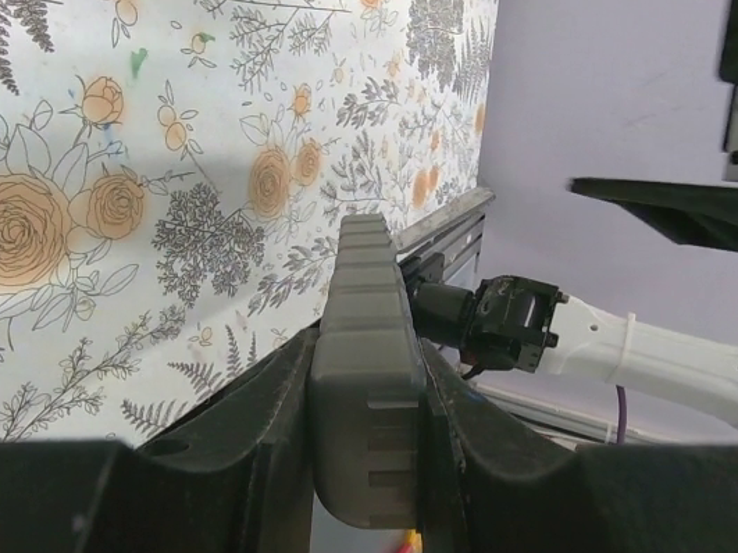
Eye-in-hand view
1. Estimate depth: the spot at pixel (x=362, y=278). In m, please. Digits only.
0.164
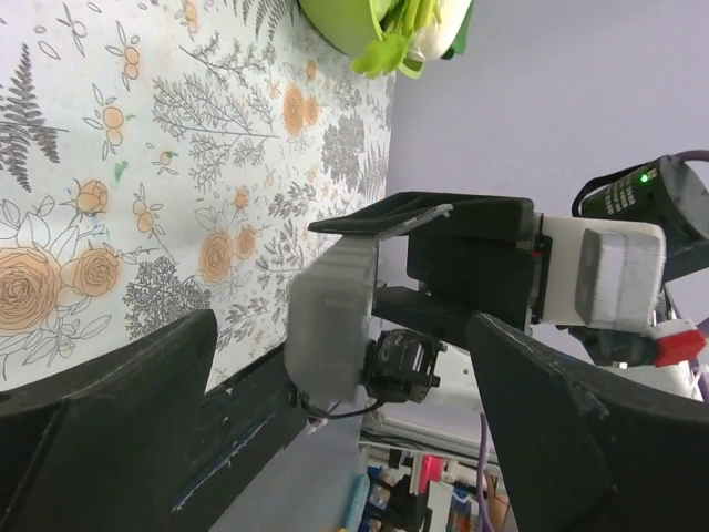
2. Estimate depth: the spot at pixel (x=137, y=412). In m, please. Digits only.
0.096
